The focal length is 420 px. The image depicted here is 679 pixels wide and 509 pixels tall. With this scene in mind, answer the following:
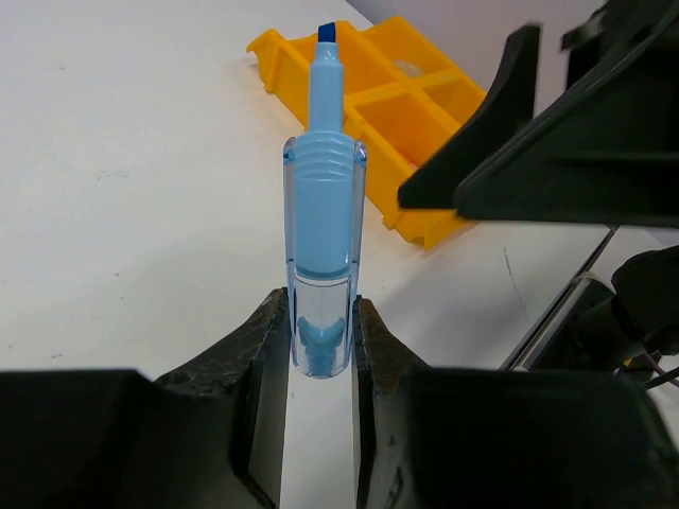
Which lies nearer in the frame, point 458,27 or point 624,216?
point 624,216

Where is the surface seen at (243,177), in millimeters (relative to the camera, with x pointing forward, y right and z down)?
(452, -104, -87)

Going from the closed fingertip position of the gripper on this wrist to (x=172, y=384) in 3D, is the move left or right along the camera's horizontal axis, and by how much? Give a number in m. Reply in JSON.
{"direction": "left", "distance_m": 0.022}

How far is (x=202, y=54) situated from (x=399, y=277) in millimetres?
396

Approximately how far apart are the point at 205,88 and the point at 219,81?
26mm

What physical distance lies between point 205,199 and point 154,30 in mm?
298

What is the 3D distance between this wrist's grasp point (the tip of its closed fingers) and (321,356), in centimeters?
1.8

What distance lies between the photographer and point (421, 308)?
43.1cm

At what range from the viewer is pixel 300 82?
494 mm

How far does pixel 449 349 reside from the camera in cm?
41.3

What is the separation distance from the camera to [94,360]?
307 millimetres

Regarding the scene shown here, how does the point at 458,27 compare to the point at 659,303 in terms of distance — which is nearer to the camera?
the point at 659,303

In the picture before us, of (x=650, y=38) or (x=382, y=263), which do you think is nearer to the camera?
(x=650, y=38)

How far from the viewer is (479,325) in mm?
443

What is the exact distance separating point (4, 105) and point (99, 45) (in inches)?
5.77

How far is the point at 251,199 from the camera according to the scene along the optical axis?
0.438 m

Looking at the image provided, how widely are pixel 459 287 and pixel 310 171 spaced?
14.57 inches

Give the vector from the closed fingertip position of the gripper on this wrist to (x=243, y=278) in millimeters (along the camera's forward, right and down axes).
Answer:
(235, -82, 2)

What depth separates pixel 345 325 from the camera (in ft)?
0.469

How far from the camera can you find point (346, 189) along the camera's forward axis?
0.423 feet

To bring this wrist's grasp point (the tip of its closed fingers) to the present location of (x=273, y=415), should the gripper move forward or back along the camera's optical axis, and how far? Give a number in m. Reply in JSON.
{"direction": "back", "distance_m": 0.045}

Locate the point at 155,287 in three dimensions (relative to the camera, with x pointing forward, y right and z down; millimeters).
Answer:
(352, -156, 25)

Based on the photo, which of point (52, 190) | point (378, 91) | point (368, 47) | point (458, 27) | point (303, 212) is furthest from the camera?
point (458, 27)

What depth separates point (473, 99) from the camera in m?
0.578

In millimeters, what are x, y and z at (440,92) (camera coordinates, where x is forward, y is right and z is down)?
(567, 138, -226)

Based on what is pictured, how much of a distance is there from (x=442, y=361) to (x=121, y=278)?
0.300 metres

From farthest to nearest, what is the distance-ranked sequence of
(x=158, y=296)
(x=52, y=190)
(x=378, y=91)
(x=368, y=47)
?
(x=368, y=47) > (x=378, y=91) > (x=52, y=190) > (x=158, y=296)
